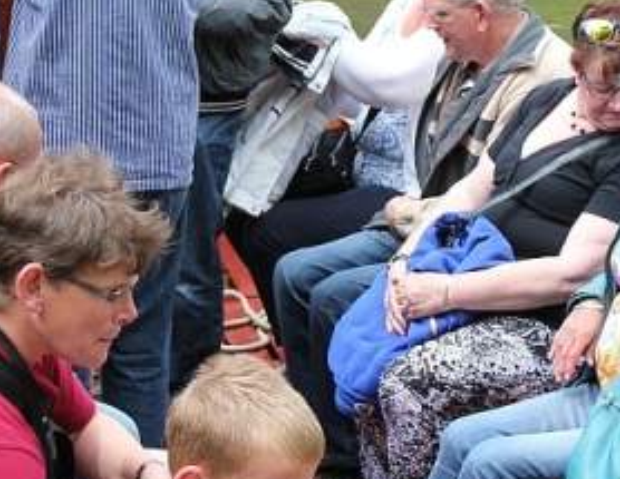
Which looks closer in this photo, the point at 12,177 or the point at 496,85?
the point at 12,177

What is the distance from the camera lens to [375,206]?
5.25 meters

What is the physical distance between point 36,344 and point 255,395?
0.38 m

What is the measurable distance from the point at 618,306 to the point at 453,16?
0.91m

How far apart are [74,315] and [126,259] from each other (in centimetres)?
9

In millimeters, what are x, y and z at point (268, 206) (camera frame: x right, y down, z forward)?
(-95, -77, 5226)

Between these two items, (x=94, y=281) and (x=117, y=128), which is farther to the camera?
(x=117, y=128)

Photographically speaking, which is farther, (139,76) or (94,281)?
(139,76)

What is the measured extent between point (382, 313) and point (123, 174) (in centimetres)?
56

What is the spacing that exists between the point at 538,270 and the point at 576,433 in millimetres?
451

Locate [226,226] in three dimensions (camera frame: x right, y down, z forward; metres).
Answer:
(-0.21, -0.03, 5.60)

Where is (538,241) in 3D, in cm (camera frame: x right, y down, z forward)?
(43, 0, 431)

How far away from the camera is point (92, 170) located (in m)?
2.89

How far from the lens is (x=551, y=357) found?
410cm

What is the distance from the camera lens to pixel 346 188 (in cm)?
539

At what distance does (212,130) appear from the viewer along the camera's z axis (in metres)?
5.04

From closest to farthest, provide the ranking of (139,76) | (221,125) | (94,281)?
(94,281), (139,76), (221,125)

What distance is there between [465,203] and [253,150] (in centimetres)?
83

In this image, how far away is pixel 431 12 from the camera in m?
4.57

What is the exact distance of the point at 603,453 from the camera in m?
3.64

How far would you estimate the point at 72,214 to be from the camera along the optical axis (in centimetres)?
278

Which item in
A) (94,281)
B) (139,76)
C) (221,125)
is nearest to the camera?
(94,281)

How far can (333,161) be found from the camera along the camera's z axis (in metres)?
5.35
